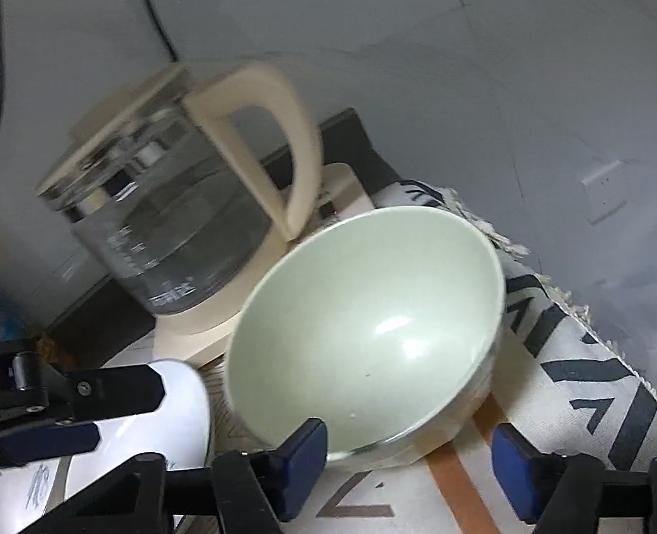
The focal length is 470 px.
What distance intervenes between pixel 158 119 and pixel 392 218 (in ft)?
0.543

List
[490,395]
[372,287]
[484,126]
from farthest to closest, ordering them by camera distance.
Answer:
1. [484,126]
2. [372,287]
3. [490,395]

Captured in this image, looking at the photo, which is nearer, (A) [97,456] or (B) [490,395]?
(B) [490,395]

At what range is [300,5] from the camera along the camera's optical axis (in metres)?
0.419

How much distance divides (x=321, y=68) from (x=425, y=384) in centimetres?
34.9

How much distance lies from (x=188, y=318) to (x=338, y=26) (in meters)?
0.321

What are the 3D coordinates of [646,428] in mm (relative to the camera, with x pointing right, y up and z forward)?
(147, -74, 172)

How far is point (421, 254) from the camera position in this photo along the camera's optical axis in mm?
261

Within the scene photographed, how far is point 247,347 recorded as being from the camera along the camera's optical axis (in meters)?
0.260

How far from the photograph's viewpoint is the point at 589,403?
196mm

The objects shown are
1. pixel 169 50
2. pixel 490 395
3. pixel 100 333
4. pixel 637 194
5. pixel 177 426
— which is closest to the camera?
pixel 490 395

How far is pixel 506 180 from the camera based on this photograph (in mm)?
602

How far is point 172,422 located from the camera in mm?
334

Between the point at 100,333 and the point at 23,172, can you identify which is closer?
the point at 23,172

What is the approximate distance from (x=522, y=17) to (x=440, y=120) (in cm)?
17.0

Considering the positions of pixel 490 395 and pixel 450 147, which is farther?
pixel 450 147

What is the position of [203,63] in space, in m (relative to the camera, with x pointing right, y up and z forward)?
(-0.130, 0.202, 0.427)

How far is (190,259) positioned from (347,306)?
0.386 feet

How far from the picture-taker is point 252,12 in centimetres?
41.2

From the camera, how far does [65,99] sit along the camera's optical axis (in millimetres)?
401

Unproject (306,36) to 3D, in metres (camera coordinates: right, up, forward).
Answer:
(-0.031, 0.236, 0.440)

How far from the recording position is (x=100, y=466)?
33.6cm

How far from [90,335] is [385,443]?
448 millimetres
